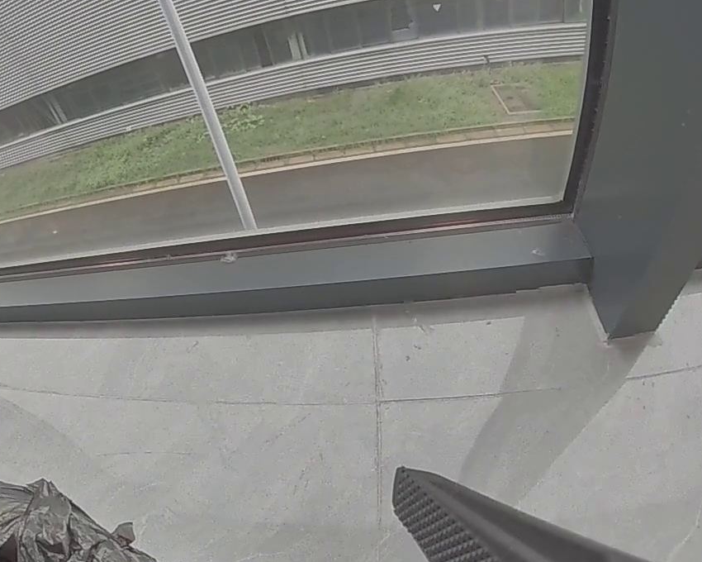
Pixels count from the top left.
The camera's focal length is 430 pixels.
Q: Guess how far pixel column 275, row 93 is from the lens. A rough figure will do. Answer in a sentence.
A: The range from the camera to pixel column 275, row 93 is 407 millimetres.
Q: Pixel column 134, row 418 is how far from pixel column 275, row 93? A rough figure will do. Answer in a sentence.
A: Pixel column 275, row 93 and pixel column 134, row 418 sit about 392 millimetres from each other.
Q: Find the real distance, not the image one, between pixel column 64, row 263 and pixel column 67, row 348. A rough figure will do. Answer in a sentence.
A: Pixel column 64, row 263 and pixel column 67, row 348 are 136 millimetres apart.
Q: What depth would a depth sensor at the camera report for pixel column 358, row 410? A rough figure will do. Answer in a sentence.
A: Relative to the camera, pixel column 358, row 410 sits at a depth of 438 millimetres.
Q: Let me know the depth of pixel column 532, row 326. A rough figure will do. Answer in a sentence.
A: The range from the camera to pixel column 532, row 326 is 483 millimetres.
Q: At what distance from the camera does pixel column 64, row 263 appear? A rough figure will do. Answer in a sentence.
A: Judging by eye, pixel column 64, row 263 is 539 millimetres from the camera.
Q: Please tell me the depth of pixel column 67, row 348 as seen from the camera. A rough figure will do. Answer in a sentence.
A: In this image, the depth of pixel column 67, row 348 is roughly 499 millimetres.
